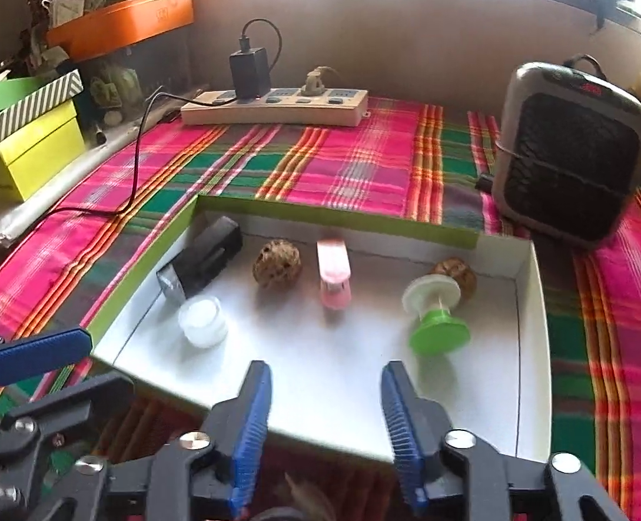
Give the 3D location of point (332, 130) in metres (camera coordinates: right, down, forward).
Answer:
(0.014, -0.151, 0.404)

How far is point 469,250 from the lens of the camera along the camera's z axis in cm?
22.0

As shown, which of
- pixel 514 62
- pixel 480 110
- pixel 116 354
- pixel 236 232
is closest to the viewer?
pixel 116 354

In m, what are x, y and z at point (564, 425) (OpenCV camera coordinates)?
(0.133, 0.088, 0.149)

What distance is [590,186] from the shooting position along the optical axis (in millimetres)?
204

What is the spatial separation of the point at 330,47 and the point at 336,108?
0.20 metres

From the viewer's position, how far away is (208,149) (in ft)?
1.32

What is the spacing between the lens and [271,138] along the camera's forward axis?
40.4 cm

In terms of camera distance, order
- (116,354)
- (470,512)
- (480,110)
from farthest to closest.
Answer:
(480,110) > (116,354) > (470,512)

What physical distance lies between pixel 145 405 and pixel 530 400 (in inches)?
8.18

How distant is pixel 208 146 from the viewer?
16.09 inches

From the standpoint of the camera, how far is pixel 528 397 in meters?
0.15

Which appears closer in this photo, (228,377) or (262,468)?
(262,468)

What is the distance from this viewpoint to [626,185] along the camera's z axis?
0.18 meters

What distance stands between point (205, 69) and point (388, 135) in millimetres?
432

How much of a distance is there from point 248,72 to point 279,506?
0.46 m

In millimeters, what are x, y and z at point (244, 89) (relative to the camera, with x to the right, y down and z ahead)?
(-101, -230, 440)

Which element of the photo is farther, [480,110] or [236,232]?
[480,110]

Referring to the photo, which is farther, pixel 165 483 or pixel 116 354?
pixel 116 354

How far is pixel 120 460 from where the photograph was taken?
0.15 meters

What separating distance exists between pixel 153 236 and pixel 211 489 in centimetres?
26.1

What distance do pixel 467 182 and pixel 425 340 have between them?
0.655ft

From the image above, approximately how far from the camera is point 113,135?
49.5 cm
